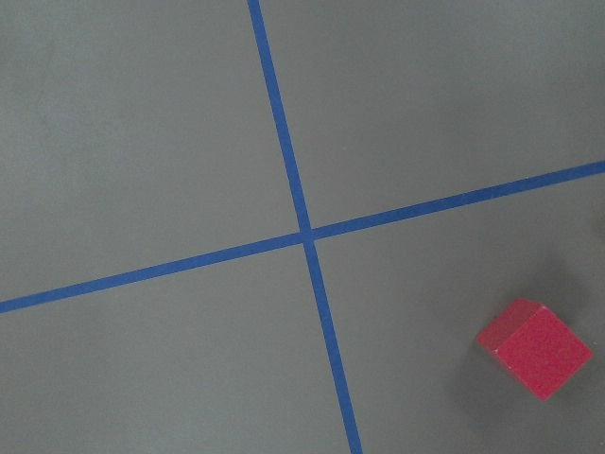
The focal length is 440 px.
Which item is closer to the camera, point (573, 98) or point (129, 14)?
point (573, 98)

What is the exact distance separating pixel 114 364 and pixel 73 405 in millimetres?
53

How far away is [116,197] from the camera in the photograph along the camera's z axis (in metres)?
0.391

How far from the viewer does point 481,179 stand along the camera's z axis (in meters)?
0.366

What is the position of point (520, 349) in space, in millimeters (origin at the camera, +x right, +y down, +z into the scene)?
(155, 86, 311)

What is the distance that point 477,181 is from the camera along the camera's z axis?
1.202 ft

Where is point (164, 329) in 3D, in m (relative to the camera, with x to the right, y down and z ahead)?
(-0.120, 0.088, 0.384)

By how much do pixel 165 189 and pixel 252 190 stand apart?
0.255 ft

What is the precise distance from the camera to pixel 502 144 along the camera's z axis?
1.200ft

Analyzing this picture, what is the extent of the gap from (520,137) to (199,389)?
34.5cm

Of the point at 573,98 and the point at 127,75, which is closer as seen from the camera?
the point at 573,98

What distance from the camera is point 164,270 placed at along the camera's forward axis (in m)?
0.386

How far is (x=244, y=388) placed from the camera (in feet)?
1.236

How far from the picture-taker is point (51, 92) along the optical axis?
39.9 centimetres

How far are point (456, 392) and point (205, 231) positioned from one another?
25.1 centimetres

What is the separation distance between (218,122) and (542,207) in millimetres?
283

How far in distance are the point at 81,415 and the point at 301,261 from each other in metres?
0.238

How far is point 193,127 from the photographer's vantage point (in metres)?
0.387

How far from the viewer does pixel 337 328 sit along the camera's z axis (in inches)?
14.65

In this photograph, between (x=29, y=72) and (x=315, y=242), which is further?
(x=29, y=72)

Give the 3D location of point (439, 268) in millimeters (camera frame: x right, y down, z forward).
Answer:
(114, 33, 367)
